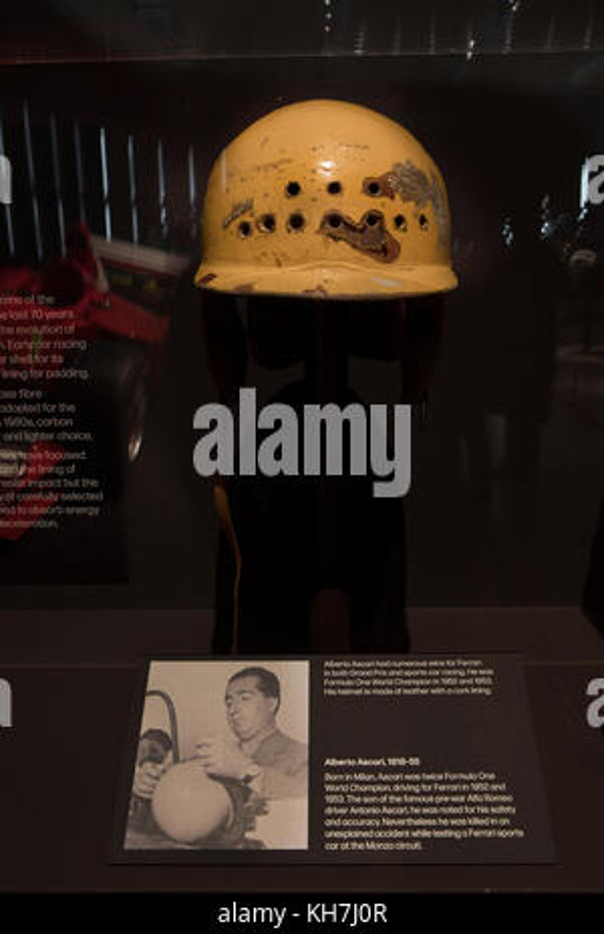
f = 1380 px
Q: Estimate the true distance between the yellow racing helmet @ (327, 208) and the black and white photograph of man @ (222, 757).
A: 50 cm
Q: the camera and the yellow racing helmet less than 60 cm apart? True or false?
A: False
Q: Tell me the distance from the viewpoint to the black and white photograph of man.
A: 124 cm
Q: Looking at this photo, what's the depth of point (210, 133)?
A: 132 cm
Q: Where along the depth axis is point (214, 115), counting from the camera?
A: 132 cm
